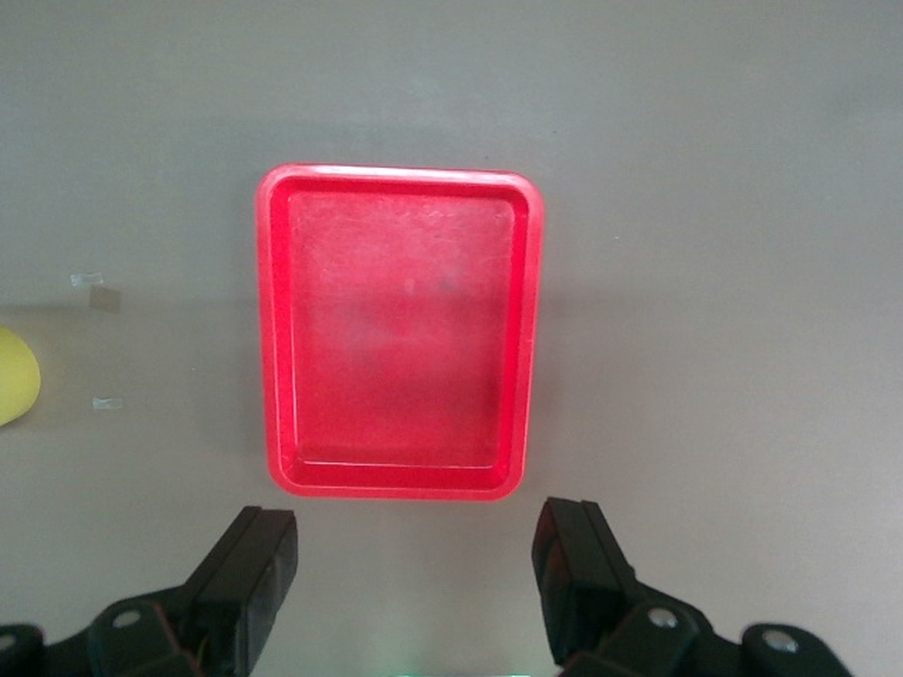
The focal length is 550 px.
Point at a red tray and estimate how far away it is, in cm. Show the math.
Position in the image: (400, 274)
Opposite edges: (388, 497), (401, 170)
Apparent size = √((401 − 388)² + (497 − 170)²) = 327 px
Actual size ≈ 32.8 cm
Distance from the camera = focal length × actual size ÷ apparent size = 550 × 32.8 ÷ 327 = 55.2 cm
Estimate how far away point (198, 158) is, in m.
0.514
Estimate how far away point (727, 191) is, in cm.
53.0
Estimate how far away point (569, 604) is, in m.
0.172
